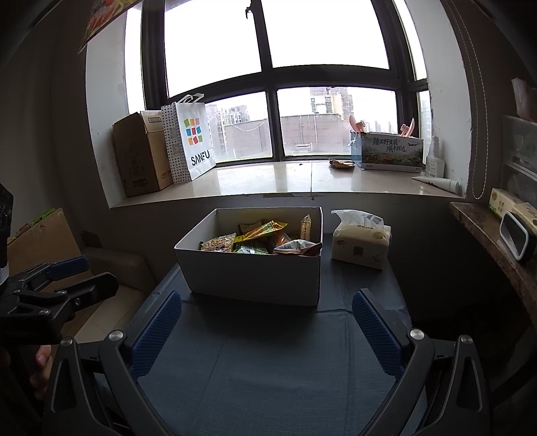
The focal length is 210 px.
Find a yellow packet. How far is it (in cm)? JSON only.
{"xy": [273, 226], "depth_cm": 48.7}
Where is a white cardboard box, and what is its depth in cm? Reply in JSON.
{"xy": [277, 279], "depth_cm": 36.1}
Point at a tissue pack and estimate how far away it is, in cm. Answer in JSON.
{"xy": [360, 241], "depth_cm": 42.7}
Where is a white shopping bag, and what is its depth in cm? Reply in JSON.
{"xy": [189, 143], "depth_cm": 90.0}
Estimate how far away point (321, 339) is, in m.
0.31
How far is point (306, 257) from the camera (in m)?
0.32
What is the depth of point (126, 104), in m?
0.78
